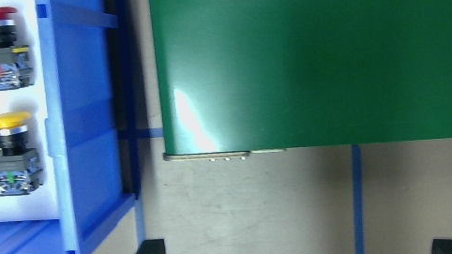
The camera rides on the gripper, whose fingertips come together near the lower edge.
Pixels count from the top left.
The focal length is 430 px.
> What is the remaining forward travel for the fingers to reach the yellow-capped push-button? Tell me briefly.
24.9 cm.
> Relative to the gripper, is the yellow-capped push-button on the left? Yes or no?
Yes.
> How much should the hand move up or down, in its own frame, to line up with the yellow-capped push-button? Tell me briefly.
Offset is 0.2 cm up.
